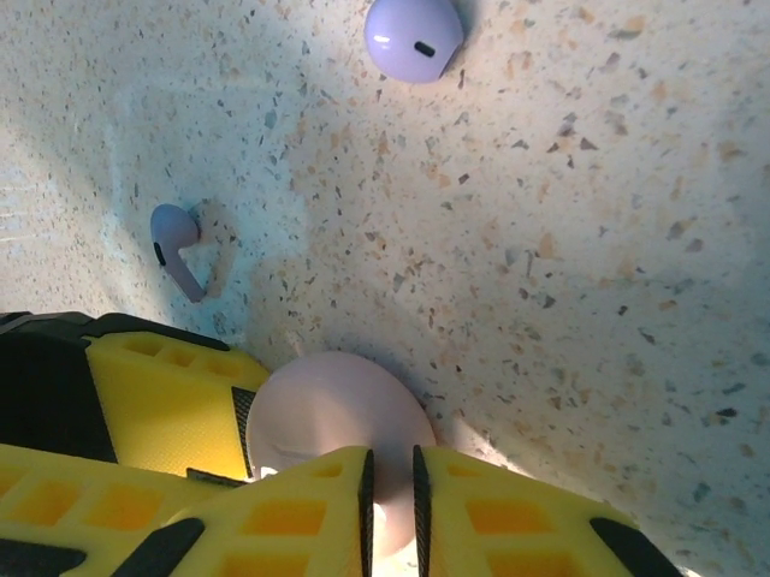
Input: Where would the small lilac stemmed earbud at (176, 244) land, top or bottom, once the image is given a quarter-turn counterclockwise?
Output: bottom
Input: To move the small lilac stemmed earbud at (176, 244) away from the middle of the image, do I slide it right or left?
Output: left
